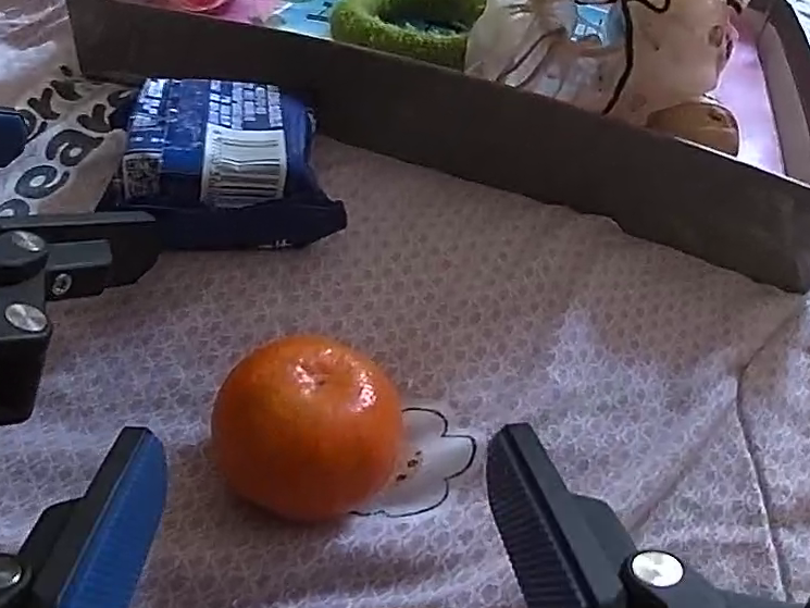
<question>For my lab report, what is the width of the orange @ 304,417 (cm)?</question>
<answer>My estimate is 3.8 cm.</answer>
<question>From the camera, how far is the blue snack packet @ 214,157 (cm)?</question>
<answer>That's 17.1 cm.</answer>
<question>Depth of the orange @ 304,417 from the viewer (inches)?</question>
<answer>Depth: 4.9 in.</answer>
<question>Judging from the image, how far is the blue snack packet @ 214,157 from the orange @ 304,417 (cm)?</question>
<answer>The distance is about 7.8 cm.</answer>
